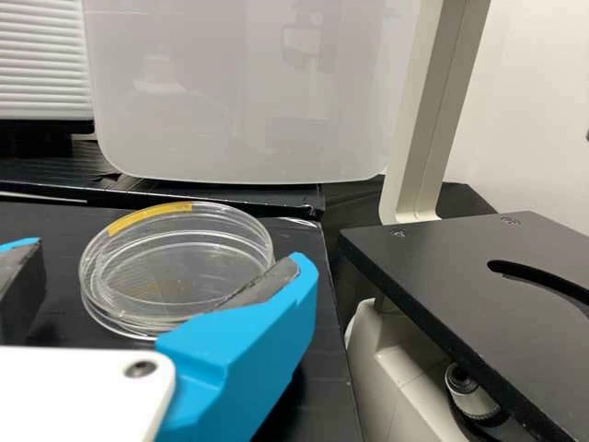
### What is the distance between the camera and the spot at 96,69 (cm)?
31.3 cm

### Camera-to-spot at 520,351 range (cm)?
16.5 cm

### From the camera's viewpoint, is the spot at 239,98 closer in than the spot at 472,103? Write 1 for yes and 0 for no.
1

